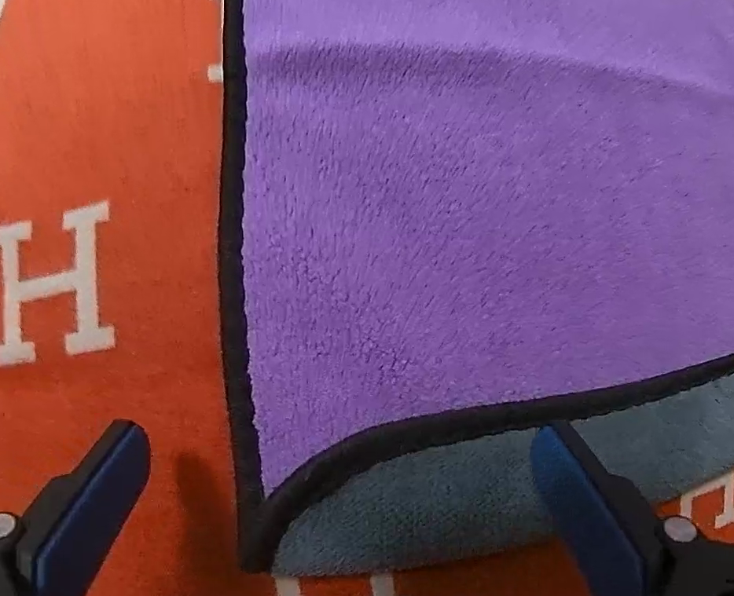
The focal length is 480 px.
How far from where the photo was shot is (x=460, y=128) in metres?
0.148

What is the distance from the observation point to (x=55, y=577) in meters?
0.060

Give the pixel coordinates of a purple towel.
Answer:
[497,137]

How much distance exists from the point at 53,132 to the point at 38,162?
0.012 metres

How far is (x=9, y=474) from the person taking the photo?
0.386 feet

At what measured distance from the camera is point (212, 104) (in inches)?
5.63

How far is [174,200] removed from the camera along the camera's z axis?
0.138 metres

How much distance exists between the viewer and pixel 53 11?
0.139 m

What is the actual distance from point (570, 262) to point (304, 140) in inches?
3.65

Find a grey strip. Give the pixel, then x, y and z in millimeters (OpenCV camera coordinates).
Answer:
[497,491], at (36, 53, 122)

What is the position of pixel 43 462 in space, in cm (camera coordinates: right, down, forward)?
(-10.0, 5.2, 12.0)

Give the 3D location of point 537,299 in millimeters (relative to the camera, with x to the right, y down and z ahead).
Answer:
(53, 1, 144)

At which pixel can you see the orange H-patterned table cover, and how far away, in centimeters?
(56, 89), 13.6 centimeters

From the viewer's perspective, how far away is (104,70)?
0.139 metres

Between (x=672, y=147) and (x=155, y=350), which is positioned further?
(x=672, y=147)

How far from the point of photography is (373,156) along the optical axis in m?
0.143

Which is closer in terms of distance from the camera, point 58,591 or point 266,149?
point 58,591

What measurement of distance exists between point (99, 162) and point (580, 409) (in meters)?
0.170

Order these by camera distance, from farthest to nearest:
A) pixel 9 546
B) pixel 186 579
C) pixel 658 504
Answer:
pixel 658 504 → pixel 186 579 → pixel 9 546
